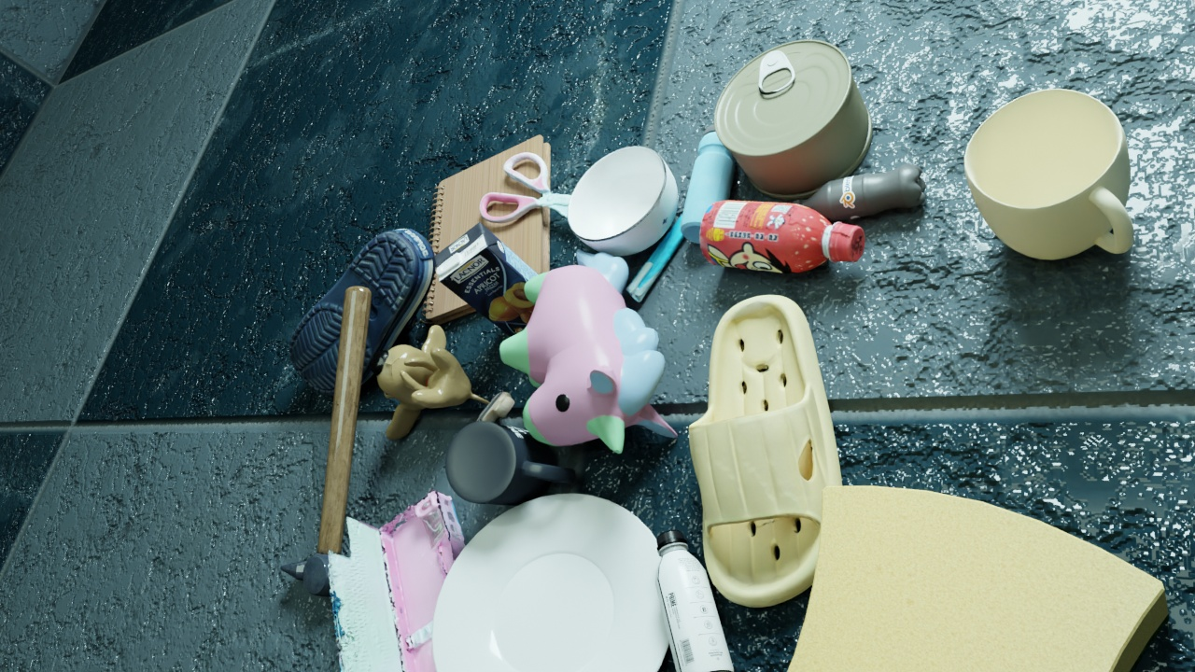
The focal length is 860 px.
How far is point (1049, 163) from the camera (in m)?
0.556
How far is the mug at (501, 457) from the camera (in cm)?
76.7
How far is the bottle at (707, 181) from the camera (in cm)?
83.4
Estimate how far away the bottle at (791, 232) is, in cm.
74.2
